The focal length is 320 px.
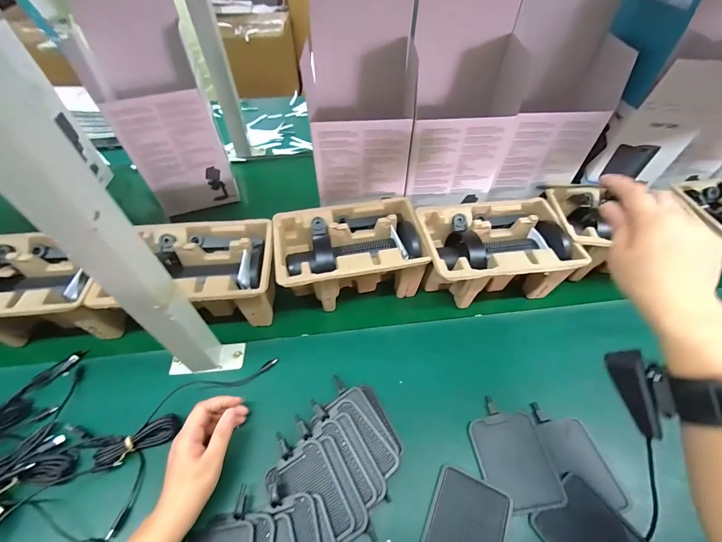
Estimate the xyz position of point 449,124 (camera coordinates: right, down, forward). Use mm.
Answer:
(128, -214, 461)

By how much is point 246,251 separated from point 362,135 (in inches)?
9.63

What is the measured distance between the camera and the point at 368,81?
50.8 cm

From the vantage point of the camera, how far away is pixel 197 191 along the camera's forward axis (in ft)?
2.078

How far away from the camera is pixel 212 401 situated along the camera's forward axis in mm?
374

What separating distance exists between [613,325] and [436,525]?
35.2 centimetres

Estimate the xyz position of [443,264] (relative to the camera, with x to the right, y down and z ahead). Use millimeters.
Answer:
(114, -9, 437)

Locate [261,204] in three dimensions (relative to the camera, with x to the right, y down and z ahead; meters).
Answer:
(-0.272, -0.182, 0.868)

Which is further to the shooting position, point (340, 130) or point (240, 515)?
point (340, 130)

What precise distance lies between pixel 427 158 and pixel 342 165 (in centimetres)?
13.8

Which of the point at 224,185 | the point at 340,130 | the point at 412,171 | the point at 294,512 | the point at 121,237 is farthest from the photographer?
the point at 224,185

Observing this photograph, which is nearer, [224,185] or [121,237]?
[121,237]

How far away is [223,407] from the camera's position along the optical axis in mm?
379

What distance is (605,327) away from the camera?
448 mm

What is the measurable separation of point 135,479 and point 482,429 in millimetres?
418

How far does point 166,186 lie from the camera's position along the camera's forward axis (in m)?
0.601

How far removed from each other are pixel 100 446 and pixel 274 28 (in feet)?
5.082

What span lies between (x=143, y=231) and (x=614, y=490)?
2.272ft

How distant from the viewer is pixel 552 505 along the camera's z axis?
345 millimetres

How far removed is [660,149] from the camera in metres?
0.515

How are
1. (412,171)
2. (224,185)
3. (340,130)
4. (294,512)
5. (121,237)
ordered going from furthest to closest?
(224,185)
(412,171)
(340,130)
(294,512)
(121,237)

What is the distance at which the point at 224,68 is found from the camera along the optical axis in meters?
0.635

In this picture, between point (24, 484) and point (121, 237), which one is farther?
point (24, 484)
